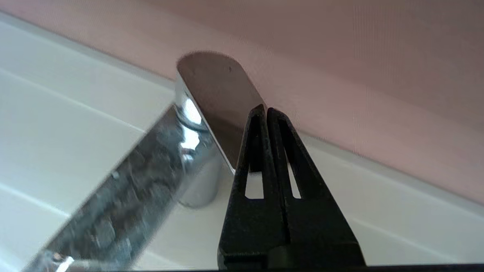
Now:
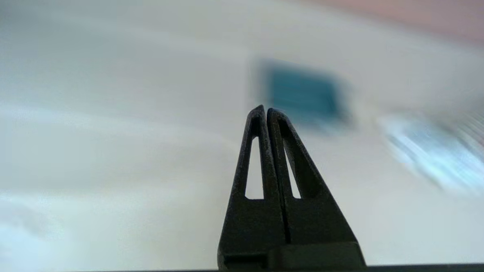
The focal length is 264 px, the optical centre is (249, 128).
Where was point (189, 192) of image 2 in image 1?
out of view
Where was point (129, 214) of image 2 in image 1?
out of view
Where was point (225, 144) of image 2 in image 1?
out of view
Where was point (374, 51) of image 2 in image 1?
out of view
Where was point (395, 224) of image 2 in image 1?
out of view
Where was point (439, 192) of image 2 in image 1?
out of view
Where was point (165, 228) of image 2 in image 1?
out of view
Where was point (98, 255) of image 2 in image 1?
out of view
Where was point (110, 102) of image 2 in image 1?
out of view
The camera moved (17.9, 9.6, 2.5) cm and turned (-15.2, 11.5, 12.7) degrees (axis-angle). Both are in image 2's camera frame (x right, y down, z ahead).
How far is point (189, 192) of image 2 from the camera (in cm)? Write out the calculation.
In image 1: out of view, so can't triangulate
Depth by eye ≈ 26.5 cm
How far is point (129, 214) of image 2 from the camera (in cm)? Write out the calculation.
In image 1: out of view, so can't triangulate
Depth by eye ≈ 27.2 cm
